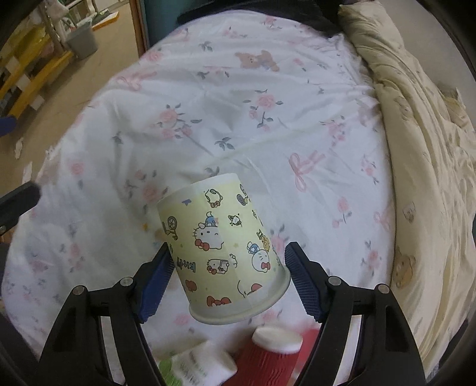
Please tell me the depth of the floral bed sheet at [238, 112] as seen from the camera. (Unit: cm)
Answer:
20 cm.
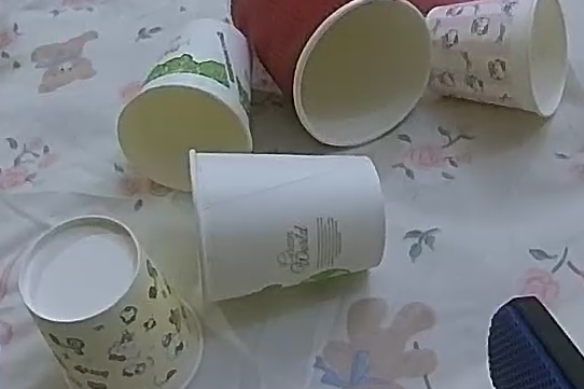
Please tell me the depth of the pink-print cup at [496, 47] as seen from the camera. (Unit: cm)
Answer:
33 cm.
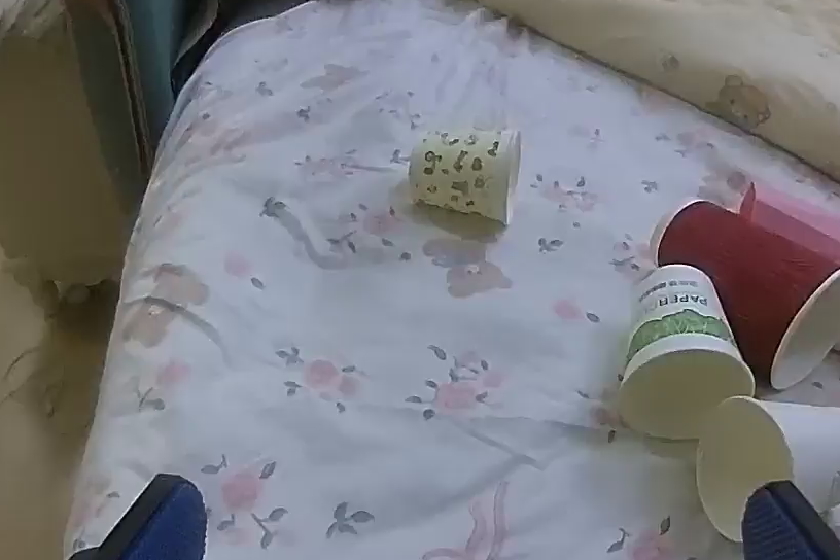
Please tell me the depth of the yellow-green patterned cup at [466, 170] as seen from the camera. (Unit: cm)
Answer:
42 cm.
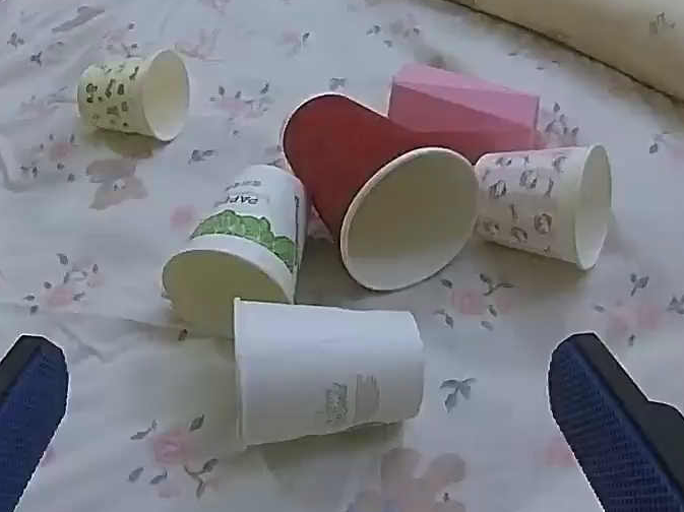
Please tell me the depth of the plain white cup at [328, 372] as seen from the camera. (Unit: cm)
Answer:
25 cm.
